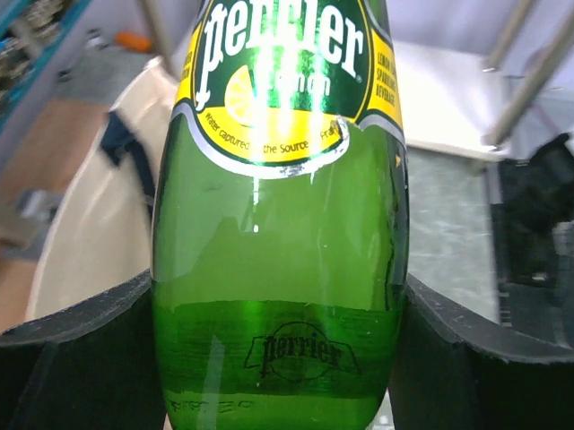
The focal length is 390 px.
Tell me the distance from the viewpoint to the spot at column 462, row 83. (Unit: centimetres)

approximately 57.6 cm

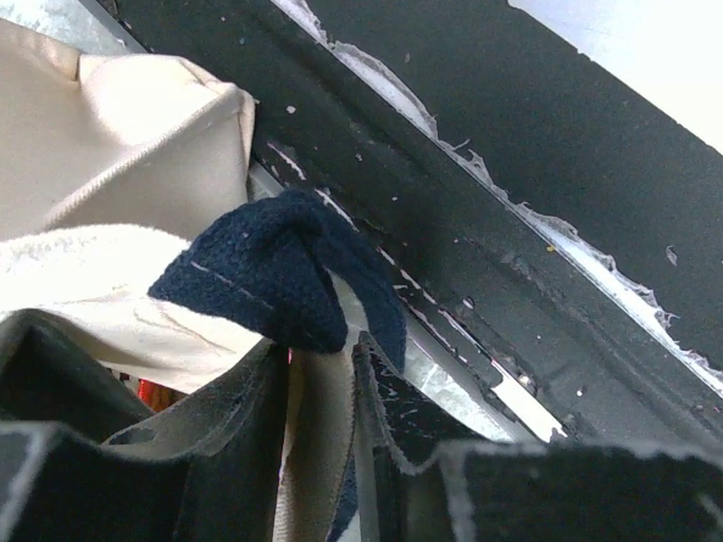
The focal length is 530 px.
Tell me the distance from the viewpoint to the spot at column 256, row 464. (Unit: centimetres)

approximately 9.1 cm

